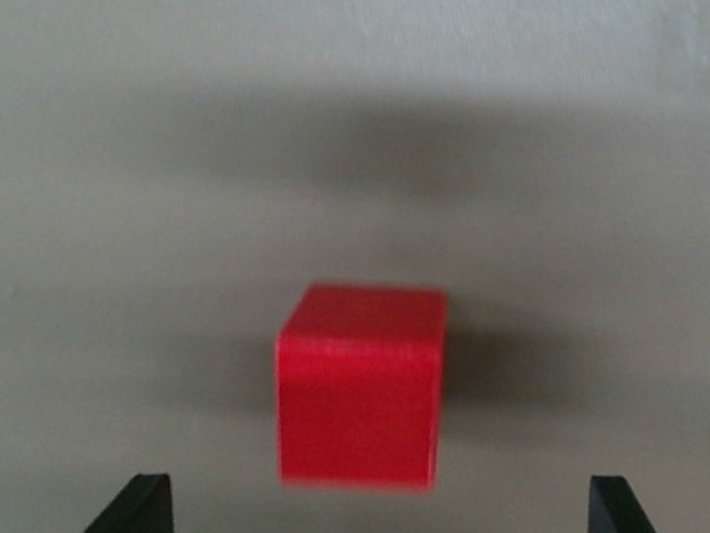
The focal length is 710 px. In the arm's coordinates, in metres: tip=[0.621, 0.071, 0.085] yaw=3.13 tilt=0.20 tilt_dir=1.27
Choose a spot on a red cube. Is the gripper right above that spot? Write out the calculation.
Red cube: pixel (360, 387)
Spot straight below the gripper: (401, 389)
Error right in the picture ≈ -0.012 m
Error up in the picture ≈ 0.001 m
Picture right, in the arm's axes = (cos(yaw), sin(yaw)) = (cos(3.13), sin(3.13)) = (-1.000, 0.012)
Picture up, in the arm's axes = (-sin(yaw), cos(yaw)) = (-0.012, -1.000)
Move = error right × picture right + error up × picture up = -0.012 × (-1.000, 0.012) + 0.001 × (-0.012, -1.000) = (0.012, -0.001) m
Goal = tip + move = (0.621, 0.071) + (0.012, -0.001) = (0.633, 0.070) m
Length of the move = √(0.012² + (-0.001)²) = 0.012 m
Lined up (within 0.02 m)? 0.012 < 0.02, so yes
